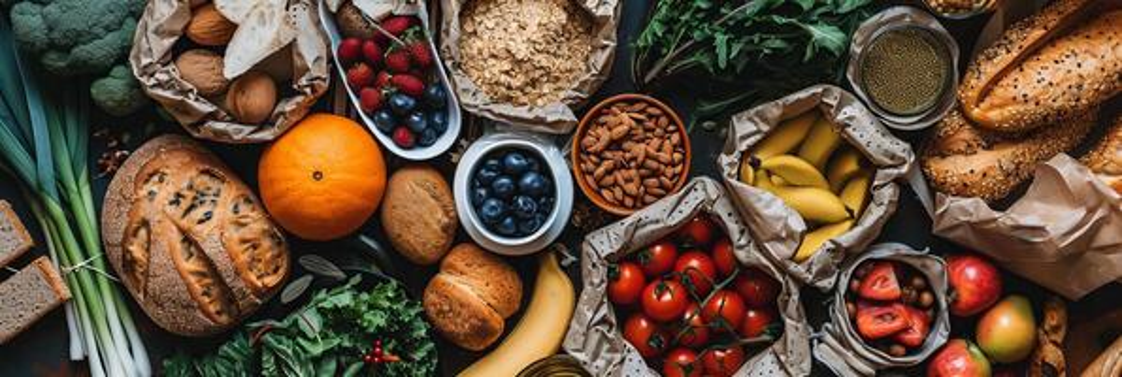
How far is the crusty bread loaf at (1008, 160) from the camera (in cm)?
202.9
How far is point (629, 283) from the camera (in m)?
2.092
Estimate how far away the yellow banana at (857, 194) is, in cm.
207.5
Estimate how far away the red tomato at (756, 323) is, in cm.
210.9
